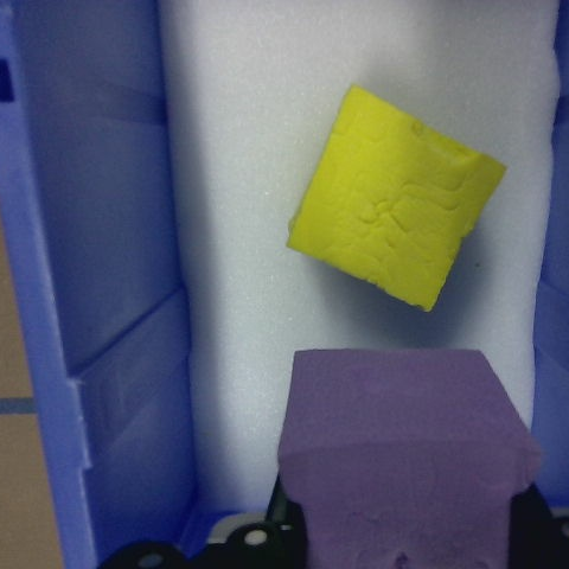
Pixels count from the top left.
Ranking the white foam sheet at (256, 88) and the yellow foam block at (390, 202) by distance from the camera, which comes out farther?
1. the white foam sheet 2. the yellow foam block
1
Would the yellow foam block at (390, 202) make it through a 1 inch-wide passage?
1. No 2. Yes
1
